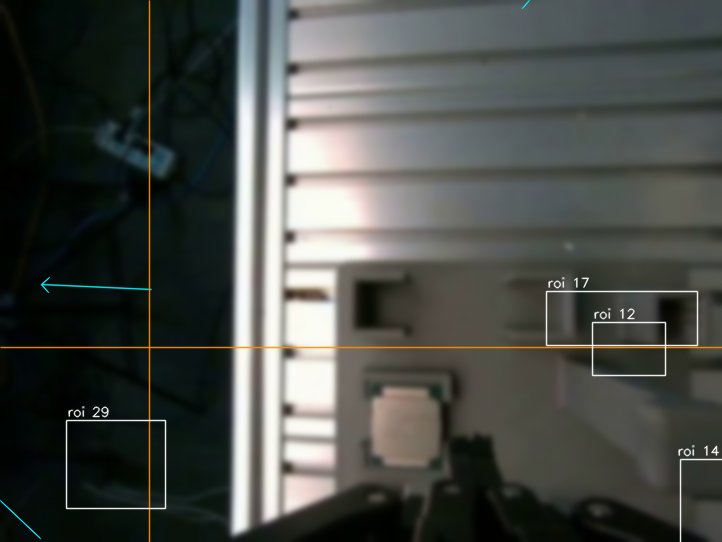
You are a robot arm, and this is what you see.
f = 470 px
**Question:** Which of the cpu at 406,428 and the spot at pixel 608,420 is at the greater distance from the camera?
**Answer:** The cpu at 406,428.

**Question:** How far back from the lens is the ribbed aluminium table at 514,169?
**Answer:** Approx. 304 millimetres.

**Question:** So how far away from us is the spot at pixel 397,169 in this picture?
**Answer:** Approx. 316 millimetres.

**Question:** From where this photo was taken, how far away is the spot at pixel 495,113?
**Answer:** Approx. 308 millimetres.

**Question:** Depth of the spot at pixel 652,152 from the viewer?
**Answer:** Approx. 291 millimetres.

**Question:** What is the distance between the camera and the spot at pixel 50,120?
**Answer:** Approx. 1277 millimetres.

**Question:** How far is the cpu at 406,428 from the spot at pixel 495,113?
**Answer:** Approx. 209 millimetres.

